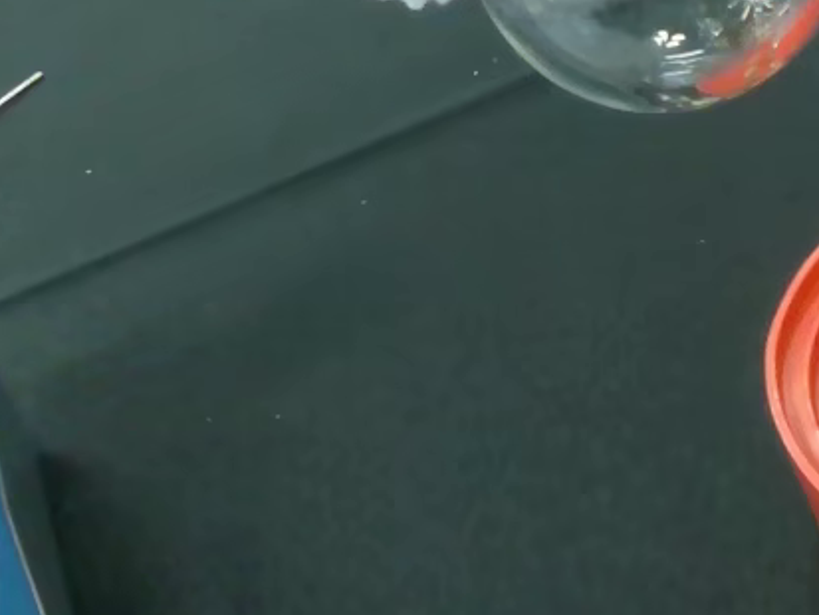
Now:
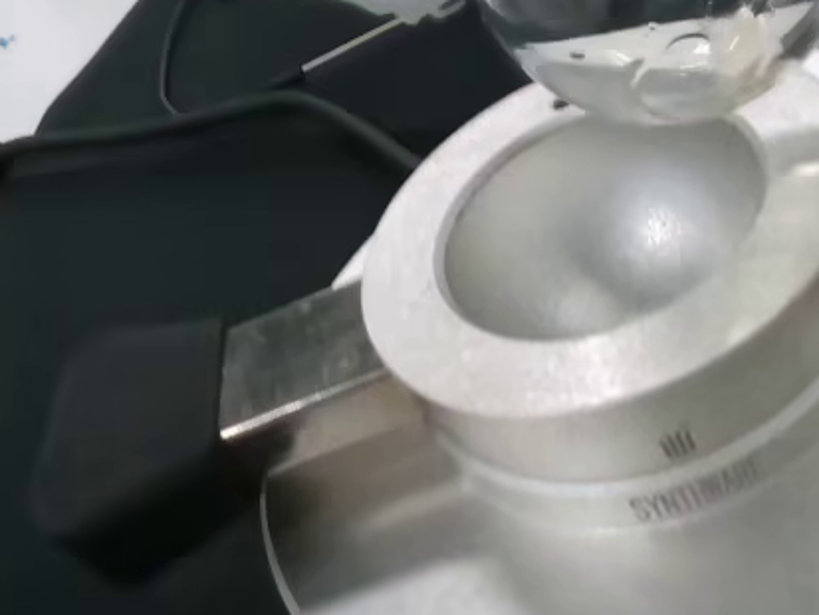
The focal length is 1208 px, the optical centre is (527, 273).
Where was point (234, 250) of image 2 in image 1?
out of view
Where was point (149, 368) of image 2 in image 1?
out of view
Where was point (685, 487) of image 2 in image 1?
out of view
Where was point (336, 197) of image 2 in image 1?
out of view
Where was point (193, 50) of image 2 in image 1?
out of view
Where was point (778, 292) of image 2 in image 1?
out of view
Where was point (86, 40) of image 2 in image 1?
out of view
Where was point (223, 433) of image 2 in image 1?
out of view
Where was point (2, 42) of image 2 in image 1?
out of view
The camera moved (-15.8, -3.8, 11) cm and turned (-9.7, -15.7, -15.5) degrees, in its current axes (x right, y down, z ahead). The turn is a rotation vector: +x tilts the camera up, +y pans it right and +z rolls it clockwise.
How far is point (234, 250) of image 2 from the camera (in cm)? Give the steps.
Same point in image 1: out of view, so can't triangulate
Depth by eye ~ 43.0 cm
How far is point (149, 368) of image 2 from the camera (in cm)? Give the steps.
Same point in image 1: out of view, so can't triangulate
Depth by eye ~ 20.1 cm
